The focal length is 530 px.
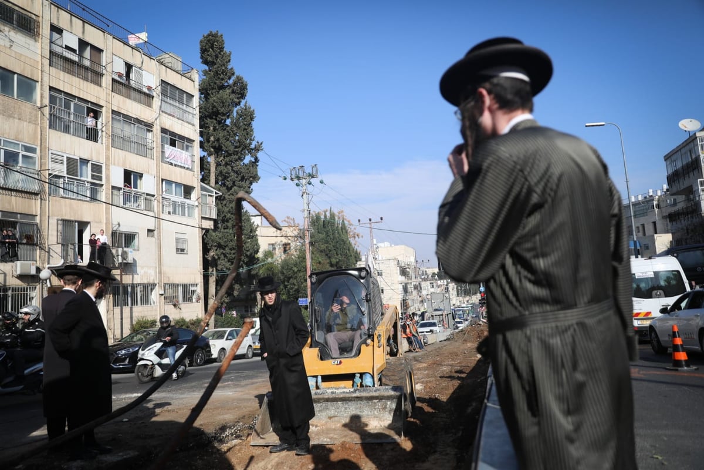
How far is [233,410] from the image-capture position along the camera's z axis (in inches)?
376

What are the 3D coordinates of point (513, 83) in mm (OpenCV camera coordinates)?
(559, -524, 1826)

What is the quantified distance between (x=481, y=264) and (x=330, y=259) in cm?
6475

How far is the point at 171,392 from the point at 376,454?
8.33 m

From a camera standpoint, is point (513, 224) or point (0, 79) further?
point (0, 79)

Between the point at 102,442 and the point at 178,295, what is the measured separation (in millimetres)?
26722

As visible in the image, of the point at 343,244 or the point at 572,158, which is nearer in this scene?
the point at 572,158

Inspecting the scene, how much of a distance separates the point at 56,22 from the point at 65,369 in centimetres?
2557

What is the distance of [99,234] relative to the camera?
86.1 feet

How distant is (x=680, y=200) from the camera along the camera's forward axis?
62656mm

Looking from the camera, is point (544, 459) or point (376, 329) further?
point (376, 329)

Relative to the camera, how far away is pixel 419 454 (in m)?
6.06

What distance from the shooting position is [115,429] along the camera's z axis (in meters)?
8.12

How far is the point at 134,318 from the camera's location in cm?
2867

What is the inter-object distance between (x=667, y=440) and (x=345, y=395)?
398 centimetres

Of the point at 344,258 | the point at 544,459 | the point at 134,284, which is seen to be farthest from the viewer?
the point at 344,258

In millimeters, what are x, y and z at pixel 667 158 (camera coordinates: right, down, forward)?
(38115, -9237, 63500)

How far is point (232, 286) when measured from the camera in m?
39.6

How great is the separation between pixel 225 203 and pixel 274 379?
114 feet

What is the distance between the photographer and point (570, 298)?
1586 mm

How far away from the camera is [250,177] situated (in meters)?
41.3

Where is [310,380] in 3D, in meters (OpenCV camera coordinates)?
(-0.75, 2.63, 9.50)

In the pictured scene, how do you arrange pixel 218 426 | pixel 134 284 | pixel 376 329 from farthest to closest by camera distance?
pixel 134 284 → pixel 376 329 → pixel 218 426
